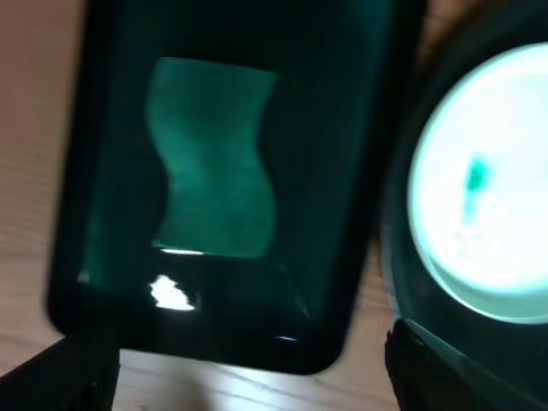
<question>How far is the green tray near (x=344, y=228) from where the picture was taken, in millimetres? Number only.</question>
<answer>265</answer>
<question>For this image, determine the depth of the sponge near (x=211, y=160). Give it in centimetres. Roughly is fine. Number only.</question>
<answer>24</answer>
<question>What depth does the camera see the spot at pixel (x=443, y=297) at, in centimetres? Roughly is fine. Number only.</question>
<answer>28</answer>
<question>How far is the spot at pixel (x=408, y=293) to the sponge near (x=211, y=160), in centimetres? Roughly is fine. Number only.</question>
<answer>17</answer>
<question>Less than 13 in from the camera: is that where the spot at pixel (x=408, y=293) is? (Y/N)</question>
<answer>Y.</answer>
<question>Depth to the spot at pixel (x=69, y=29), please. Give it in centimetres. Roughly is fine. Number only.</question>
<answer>23</answer>
